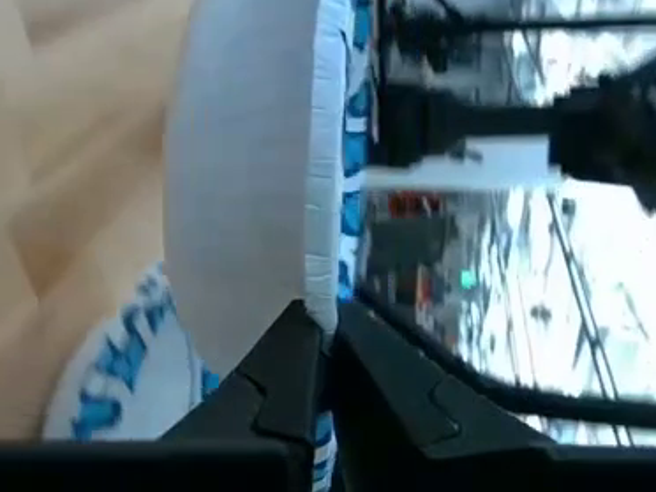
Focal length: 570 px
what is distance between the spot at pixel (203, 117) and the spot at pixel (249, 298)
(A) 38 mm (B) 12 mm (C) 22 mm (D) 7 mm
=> A
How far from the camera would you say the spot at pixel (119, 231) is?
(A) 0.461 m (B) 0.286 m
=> B
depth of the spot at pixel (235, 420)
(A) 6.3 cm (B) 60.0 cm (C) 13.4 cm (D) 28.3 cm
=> A
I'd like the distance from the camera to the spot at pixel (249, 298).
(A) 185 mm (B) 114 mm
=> B
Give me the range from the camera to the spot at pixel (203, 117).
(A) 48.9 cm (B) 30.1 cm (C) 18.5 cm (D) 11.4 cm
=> D
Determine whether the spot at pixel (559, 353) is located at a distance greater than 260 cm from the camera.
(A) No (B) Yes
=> B
